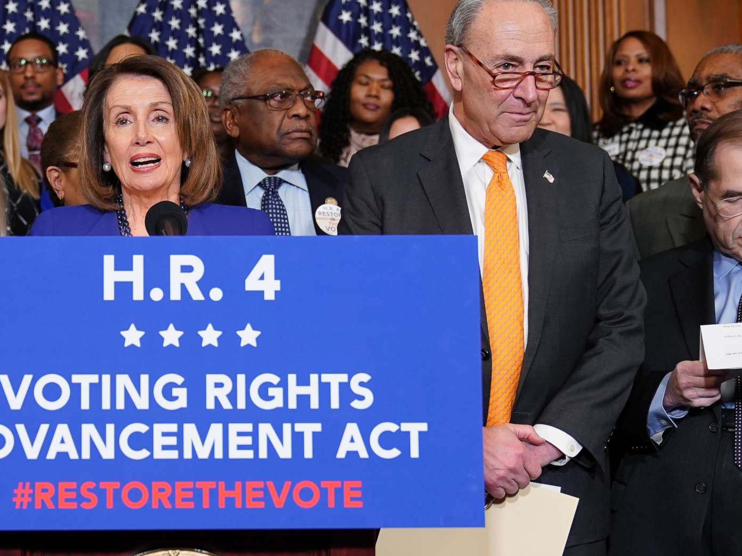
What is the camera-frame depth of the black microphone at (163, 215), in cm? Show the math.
Edges: (144, 219), (187, 219)
Actual span across the line of sight ≈ 6.7 cm
Apparent span = 187 − 144 = 43 px
Focal length ≈ 1280 px
Depth = focal length × actual span ÷ apparent span = 1280 × 6.7 ÷ 43 = 199.4 cm
